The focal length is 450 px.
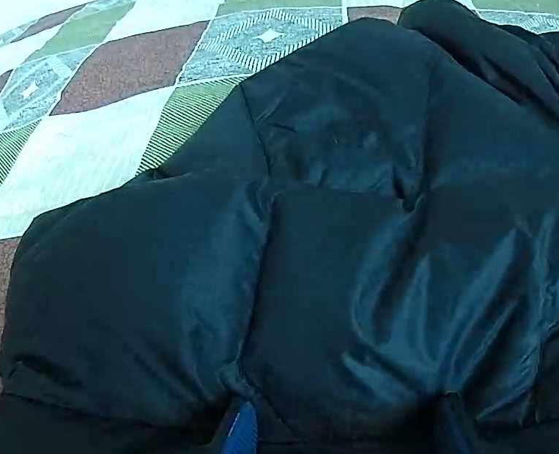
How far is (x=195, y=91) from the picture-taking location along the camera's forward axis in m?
0.242

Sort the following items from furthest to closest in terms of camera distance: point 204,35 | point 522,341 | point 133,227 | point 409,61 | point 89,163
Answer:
point 204,35 → point 89,163 → point 409,61 → point 133,227 → point 522,341

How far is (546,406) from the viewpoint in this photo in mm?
91

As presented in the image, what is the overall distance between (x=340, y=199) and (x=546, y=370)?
72 millimetres

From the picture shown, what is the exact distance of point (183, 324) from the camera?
4.20 inches

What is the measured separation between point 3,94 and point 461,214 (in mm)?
382

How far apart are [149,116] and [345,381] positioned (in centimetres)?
18.6

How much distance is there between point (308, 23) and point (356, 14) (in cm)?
3.5

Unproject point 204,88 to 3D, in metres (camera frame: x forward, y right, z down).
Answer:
(0.242, -0.043, -0.078)

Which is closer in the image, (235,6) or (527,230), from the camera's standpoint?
(527,230)

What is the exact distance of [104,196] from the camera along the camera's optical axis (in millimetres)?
130

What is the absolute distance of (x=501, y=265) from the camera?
0.104 meters

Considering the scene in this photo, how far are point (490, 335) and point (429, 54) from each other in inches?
4.34

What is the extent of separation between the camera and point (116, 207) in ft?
0.407

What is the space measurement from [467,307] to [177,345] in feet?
0.233

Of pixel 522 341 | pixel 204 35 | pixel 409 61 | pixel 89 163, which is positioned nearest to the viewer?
pixel 522 341

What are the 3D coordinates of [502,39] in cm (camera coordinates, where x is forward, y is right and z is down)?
(16.9, 9.3, -8.6)

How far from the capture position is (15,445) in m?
0.097

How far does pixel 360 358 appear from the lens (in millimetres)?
101

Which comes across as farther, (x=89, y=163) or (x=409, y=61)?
(x=89, y=163)

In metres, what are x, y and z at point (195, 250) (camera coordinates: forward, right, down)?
(0.115, -0.022, 0.006)

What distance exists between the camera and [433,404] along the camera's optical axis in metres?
0.098
